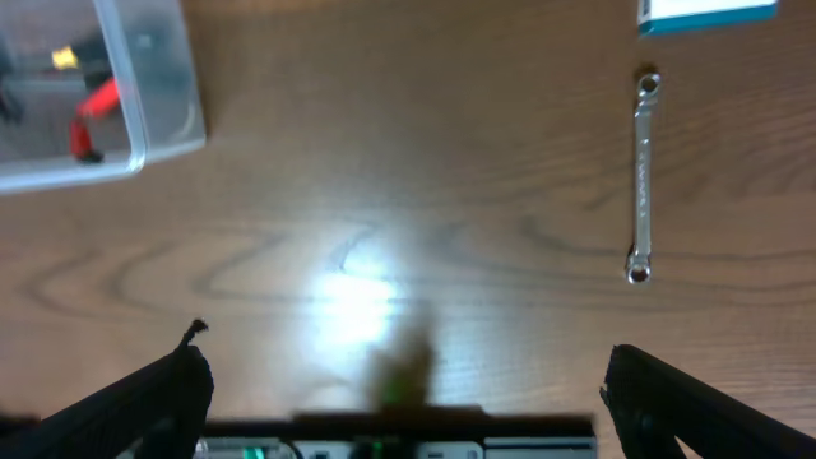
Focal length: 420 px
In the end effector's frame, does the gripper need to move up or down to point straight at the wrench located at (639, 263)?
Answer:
Down
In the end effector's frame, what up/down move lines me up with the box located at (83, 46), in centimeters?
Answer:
6.7 centimeters up
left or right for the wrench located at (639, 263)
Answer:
Right
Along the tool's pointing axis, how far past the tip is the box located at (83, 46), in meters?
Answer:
Roughly 0.308 meters
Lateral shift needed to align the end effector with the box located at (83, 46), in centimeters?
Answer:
27.6 centimeters left
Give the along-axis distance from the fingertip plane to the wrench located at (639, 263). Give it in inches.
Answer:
Roughly 8.8 inches
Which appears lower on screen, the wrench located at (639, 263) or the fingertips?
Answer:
The fingertips
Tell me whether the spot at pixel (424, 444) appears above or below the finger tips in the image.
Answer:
Below
